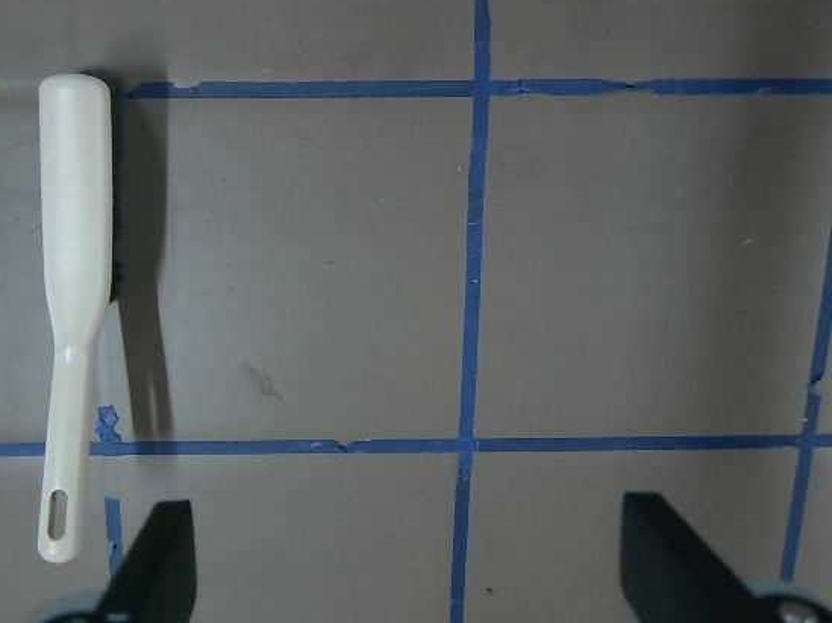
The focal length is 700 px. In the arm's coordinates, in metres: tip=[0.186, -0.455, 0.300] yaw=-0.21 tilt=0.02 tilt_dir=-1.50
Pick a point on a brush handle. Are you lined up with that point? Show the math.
Brush handle: at (76, 100)
Going straight down, the gripper lands at: (366, 285)
Gap right in the picture ≈ -0.159 m
Gap up in the picture ≈ 0.117 m
Picture right, in the arm's axes = (cos(yaw), sin(yaw)) = (cos(-0.21), sin(-0.21)) = (0.978, -0.208)
Picture up, in the arm's axes = (-sin(yaw), cos(yaw)) = (0.208, 0.978)
Move = gap right × picture right + gap up × picture up = -0.159 × (0.978, -0.208) + 0.117 × (0.208, 0.978) = (-0.131, 0.147) m
Goal = tip + move = (0.186, -0.455) + (-0.131, 0.147) = (0.055, -0.308) m
Distance to move = √((-0.131)² + 0.147²) = 0.197 m
Lined up (within 0.02 m)? 0.197 ≥ 0.02, so no
